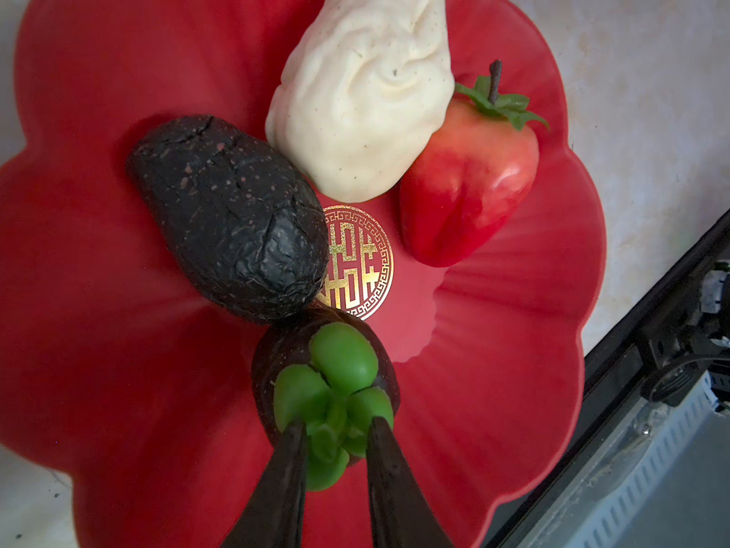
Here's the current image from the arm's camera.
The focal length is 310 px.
**Question:** Is there more horizontal room between the dark avocado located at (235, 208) and the left edge of the photo than between it and the right edge?
**Answer:** no

**Question:** Would cropping away the right half of the photo leave the dark avocado in it?
**Answer:** yes

**Question:** Cutting away the image from the top down, is the dark avocado gone before the green calyx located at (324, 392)?
**Answer:** yes

